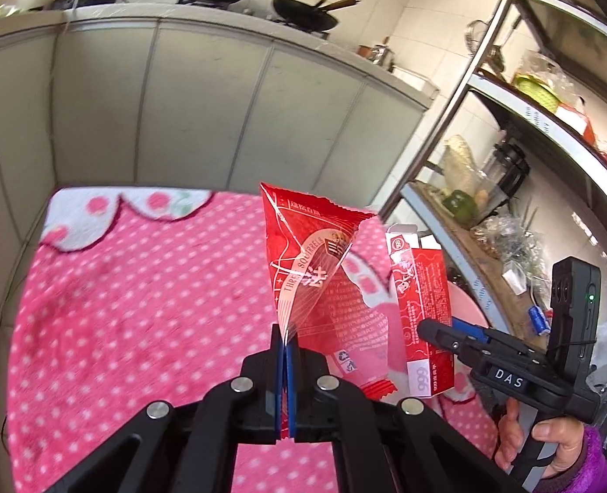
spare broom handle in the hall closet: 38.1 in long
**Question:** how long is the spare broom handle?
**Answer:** 38.1 in

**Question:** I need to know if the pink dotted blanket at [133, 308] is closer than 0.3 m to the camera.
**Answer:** Yes

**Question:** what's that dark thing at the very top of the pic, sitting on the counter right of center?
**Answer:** a black pan

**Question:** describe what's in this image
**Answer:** A black gripper holds a red and clear plastic wrapper over a pink polka-dot cloth in a kitchen, with a second hand-held gripper by a red box and shelves on the right.

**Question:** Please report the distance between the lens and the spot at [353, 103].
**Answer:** I'd say 0.994 m.

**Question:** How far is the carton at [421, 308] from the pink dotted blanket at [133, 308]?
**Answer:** About 0.264 m, straight-line.

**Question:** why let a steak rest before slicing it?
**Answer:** Resting helps the meat hold on to its juices when you cut it.

